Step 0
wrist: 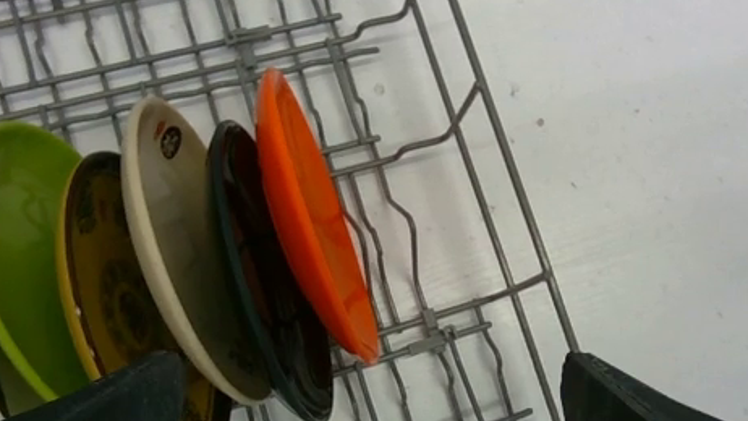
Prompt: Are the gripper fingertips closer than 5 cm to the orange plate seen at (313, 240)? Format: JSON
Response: {"result": false}

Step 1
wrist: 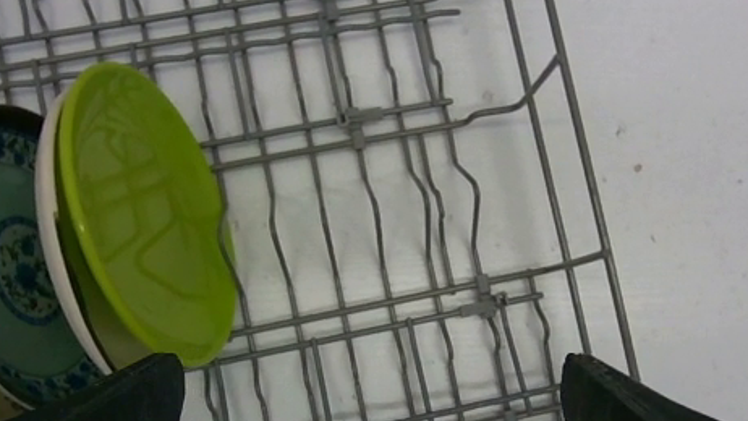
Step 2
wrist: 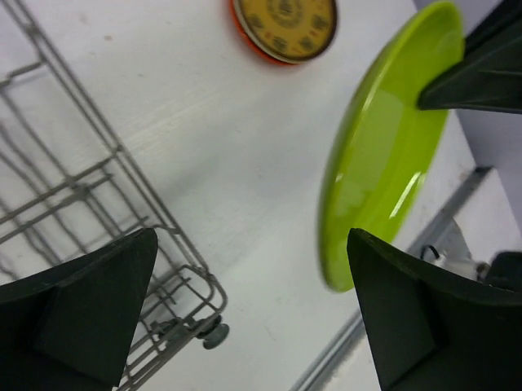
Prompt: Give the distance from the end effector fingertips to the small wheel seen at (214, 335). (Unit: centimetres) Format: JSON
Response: {"result_cm": 18.1}

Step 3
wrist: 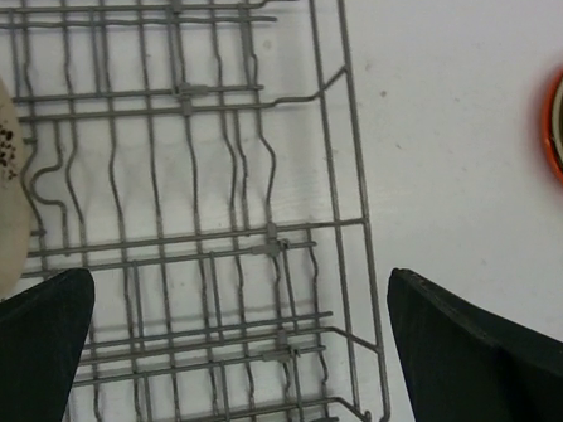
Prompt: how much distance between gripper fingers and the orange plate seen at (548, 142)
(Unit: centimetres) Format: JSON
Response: {"result_cm": 39.5}

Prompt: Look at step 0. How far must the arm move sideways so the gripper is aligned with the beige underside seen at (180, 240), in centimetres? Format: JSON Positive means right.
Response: {"right_cm": -8.4}

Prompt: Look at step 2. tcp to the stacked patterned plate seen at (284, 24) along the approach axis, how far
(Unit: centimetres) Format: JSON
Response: {"result_cm": 35.4}

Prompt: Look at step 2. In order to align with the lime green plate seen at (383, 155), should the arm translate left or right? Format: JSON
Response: {"result": "right"}

